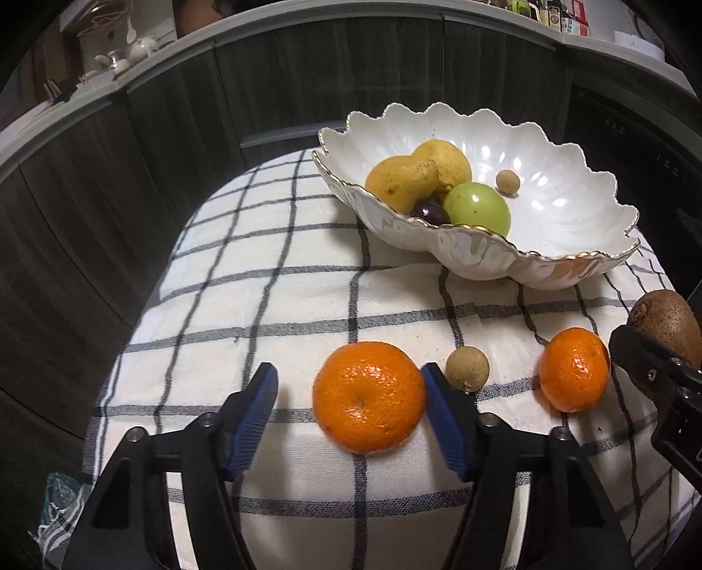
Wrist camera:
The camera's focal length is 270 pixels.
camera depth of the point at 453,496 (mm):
91
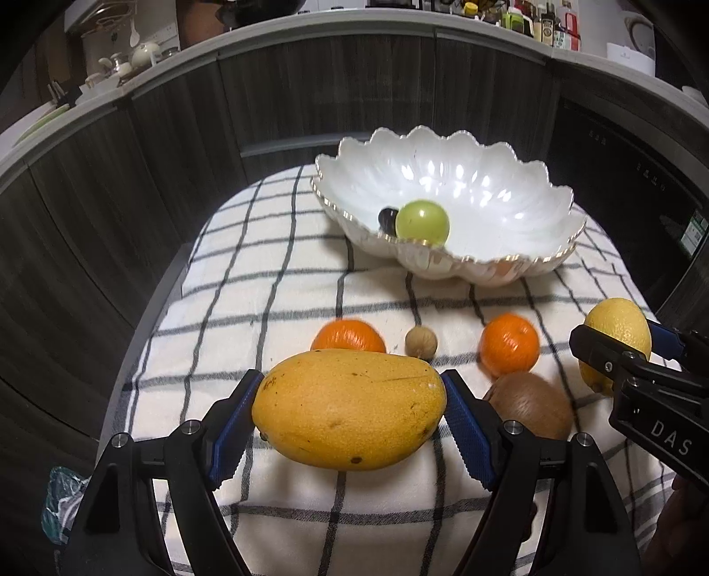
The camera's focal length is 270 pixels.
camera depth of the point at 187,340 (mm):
205
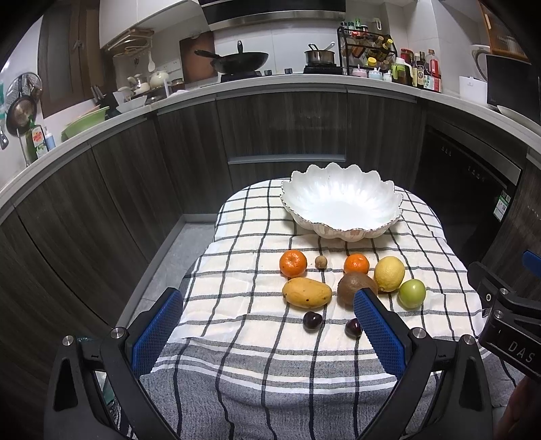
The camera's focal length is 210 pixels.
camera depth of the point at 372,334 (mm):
82
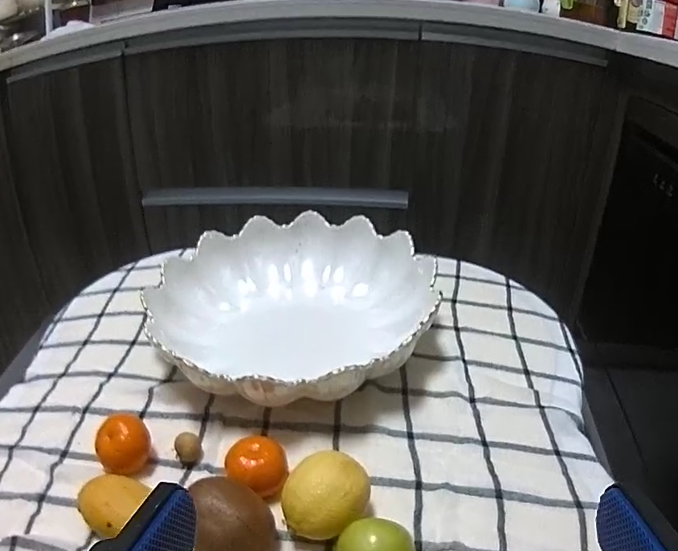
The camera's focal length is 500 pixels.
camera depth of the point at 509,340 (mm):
485
